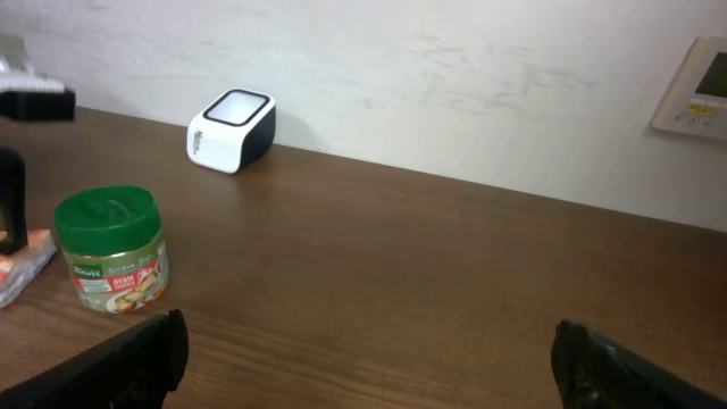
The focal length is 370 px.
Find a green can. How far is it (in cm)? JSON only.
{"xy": [107, 216], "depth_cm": 26.7}
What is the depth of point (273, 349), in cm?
28.6
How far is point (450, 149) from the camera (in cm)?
60.7
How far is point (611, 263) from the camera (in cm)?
47.0
